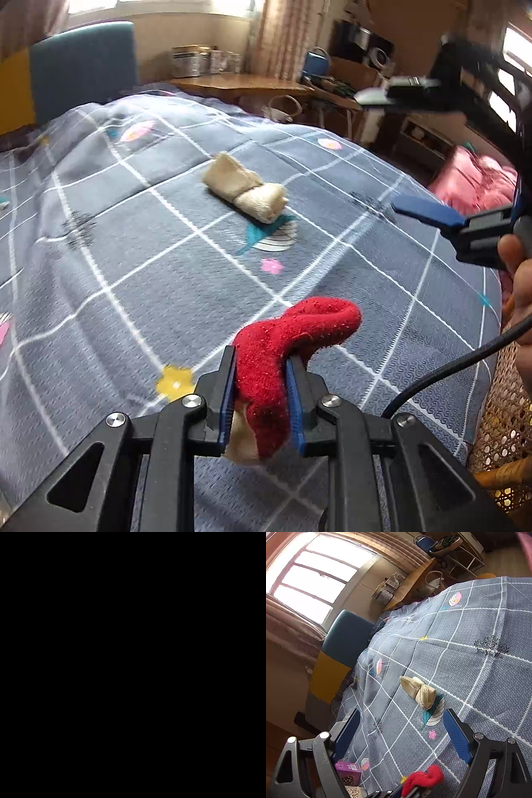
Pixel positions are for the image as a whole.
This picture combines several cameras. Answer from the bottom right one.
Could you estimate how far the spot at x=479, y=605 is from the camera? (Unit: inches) about 9.4 in
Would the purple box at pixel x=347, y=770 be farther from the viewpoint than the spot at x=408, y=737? yes
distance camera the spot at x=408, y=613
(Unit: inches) about 28.4 in
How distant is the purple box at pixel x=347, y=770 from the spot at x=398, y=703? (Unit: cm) about 31.3 cm
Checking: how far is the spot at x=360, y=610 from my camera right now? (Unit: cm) about 113.3 cm
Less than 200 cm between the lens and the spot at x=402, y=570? yes
